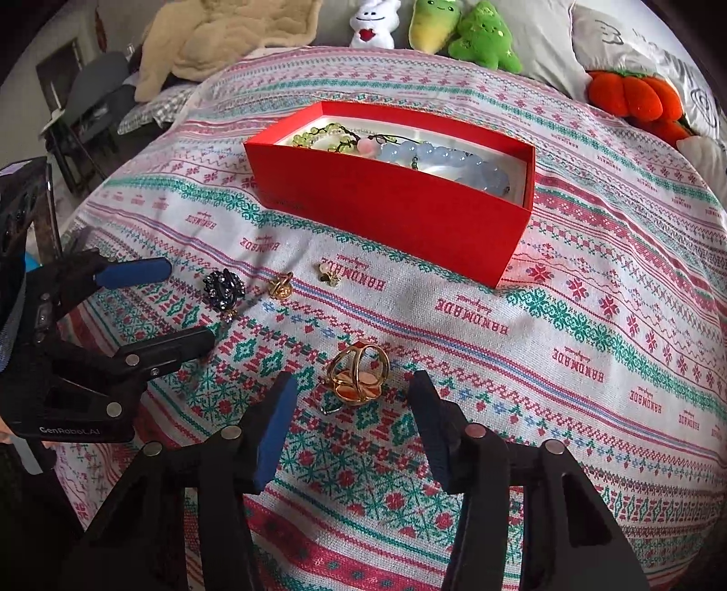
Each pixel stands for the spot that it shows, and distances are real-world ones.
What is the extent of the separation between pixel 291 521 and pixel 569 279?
0.652ft

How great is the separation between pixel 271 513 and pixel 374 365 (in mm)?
85

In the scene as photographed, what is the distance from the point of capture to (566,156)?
0.224 meters

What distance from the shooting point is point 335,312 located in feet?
0.492

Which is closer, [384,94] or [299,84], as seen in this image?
[384,94]

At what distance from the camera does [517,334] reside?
12.8 centimetres

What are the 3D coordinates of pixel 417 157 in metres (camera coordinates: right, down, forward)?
(0.040, -0.097, 0.159)

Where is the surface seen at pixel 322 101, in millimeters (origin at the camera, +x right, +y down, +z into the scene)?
(-29, -180, 195)

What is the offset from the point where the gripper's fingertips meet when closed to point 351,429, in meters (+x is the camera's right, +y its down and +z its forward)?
(-0.003, 0.017, -0.015)

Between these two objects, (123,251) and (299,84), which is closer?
(123,251)

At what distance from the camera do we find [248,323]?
0.147 metres

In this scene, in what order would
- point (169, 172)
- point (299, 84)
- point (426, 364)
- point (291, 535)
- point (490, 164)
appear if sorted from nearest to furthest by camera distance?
point (291, 535)
point (426, 364)
point (490, 164)
point (169, 172)
point (299, 84)

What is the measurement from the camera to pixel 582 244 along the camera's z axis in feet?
0.516

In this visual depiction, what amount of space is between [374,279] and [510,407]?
99 millimetres

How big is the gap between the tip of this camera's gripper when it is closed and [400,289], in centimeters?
5.6

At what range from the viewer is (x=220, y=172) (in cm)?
22.4

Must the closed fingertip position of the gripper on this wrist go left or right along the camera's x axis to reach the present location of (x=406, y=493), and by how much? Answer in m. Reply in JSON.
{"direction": "right", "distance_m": 0.019}

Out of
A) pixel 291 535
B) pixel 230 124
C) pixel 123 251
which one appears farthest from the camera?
pixel 230 124

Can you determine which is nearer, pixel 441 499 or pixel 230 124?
pixel 441 499

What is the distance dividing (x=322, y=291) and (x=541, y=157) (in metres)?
0.261

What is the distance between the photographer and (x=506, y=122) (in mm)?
249

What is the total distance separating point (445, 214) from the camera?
128 mm

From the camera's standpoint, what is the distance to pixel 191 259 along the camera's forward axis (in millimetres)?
174

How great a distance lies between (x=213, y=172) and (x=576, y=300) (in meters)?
0.317

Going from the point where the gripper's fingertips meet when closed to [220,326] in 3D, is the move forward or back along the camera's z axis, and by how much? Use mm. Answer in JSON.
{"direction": "forward", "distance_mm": 19}

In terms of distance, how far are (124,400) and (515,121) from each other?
0.441 m

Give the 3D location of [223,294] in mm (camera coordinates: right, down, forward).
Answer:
(-79, -8, 153)
